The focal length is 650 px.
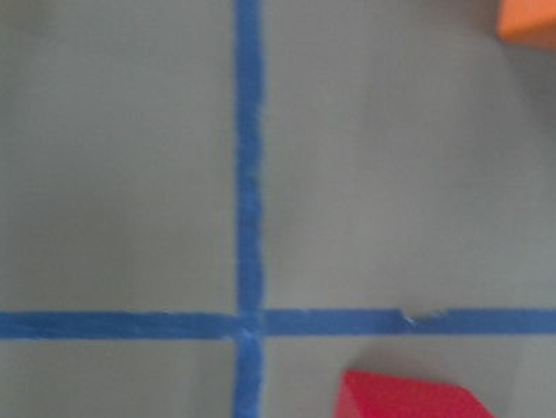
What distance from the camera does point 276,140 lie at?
0.217 meters

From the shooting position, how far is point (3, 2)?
0.668ft

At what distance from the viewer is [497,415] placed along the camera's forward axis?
0.785ft

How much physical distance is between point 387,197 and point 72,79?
0.360ft

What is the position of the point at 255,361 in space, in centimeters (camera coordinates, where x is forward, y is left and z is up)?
(22.7, 0.8, -5.4)

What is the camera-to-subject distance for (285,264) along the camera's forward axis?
0.223 m

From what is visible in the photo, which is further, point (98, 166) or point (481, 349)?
point (481, 349)

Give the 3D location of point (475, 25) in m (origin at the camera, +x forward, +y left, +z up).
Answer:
(0.217, -0.065, 0.060)

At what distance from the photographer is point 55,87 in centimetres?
20.9

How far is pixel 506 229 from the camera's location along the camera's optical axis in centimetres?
22.9

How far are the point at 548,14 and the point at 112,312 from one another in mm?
163

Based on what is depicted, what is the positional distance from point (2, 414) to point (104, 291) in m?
0.057

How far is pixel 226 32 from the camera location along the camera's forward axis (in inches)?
8.31

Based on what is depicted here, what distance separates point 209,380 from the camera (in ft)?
0.744

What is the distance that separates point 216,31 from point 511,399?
0.169 meters

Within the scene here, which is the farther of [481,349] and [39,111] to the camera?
[481,349]

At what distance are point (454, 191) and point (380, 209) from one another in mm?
27

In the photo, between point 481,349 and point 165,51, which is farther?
point 481,349

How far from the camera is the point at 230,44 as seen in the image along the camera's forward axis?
0.212 m

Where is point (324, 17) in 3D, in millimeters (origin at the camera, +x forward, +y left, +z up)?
(213, -15, 61)

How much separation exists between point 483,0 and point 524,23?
0.93 inches
